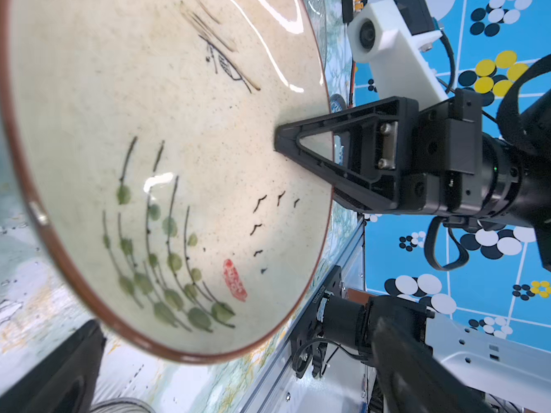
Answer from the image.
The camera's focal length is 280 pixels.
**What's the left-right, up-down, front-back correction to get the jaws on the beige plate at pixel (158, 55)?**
From the current fingertip position, the beige plate is reached by moving 30 mm left, 78 mm up and 57 mm forward.

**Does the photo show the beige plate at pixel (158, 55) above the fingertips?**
Yes.

